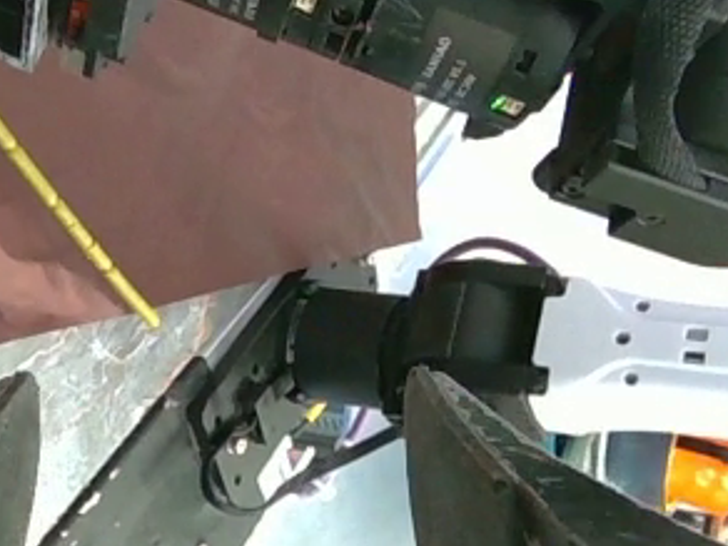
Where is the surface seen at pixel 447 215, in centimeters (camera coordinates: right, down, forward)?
(6.3, -4.5, 78.0)

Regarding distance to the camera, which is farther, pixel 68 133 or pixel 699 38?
pixel 68 133

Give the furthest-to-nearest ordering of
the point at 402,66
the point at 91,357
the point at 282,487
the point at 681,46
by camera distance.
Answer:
the point at 282,487 → the point at 91,357 → the point at 402,66 → the point at 681,46

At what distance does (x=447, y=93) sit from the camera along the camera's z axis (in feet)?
0.818

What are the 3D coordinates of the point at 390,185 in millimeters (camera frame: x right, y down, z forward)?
(16, -58, 663)

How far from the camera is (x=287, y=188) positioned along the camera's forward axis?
0.540m

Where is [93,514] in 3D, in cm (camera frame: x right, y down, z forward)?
(-11.6, 10.4, 40.7)

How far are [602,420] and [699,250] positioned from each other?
211 mm

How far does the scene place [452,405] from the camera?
0.429ft

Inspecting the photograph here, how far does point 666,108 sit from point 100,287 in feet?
0.817

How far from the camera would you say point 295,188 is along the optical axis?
0.546m

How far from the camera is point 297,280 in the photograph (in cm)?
54.5

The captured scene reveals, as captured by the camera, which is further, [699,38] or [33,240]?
[33,240]

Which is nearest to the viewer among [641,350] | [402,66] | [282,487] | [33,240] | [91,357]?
[402,66]

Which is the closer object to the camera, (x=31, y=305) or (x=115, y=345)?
(x=31, y=305)

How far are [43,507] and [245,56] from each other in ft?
0.792

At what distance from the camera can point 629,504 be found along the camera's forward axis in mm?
99

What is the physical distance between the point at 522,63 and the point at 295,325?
0.309 metres

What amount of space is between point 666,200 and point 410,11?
0.246 feet

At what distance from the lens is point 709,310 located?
17.44 inches

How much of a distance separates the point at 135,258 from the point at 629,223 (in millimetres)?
234

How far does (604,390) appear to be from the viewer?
1.442 ft

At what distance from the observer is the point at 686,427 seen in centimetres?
44.2
